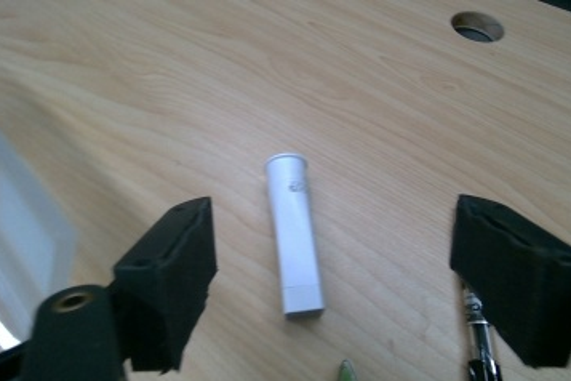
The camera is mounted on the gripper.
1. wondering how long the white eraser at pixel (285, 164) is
about 8.8 centimetres
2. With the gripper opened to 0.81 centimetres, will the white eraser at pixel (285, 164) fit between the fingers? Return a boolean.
false
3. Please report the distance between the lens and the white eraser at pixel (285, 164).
about 19.8 centimetres
